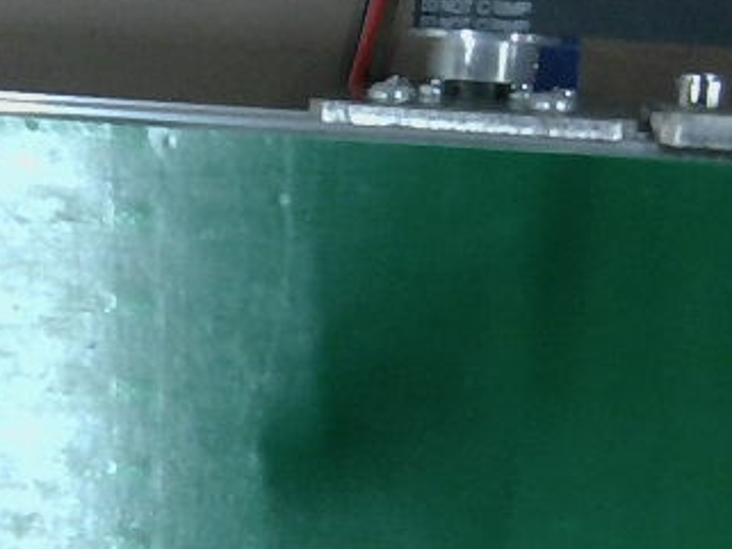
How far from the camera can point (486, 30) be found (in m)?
0.179

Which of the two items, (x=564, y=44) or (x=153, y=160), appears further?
(x=564, y=44)

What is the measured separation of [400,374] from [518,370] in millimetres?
19

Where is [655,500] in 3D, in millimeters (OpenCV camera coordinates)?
(46, 36, 170)

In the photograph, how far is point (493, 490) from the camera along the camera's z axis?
0.173 m

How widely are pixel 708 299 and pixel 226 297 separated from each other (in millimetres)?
74

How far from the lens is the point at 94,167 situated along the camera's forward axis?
0.552 feet

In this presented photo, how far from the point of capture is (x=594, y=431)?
0.169m

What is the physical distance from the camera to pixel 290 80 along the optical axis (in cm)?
22.7

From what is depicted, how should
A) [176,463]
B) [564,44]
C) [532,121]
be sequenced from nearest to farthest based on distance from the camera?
[532,121] → [176,463] → [564,44]

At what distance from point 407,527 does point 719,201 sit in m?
0.072

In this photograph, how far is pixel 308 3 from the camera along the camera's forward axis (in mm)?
223

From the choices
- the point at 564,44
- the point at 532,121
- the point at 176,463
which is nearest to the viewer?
the point at 532,121

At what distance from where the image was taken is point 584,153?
0.158 metres

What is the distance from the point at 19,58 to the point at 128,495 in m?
0.108

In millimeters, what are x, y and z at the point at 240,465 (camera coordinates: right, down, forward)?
(-21, 33, 177)

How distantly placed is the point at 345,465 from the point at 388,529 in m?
0.013

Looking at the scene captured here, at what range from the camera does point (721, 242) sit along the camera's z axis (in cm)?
16.0

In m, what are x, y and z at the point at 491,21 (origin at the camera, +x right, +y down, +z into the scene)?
(0.021, -0.042, 0.178)

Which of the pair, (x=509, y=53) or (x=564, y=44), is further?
(x=564, y=44)

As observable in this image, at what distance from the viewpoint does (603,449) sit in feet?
0.555

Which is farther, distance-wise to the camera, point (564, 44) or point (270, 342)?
point (564, 44)

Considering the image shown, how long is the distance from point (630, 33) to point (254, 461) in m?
0.092
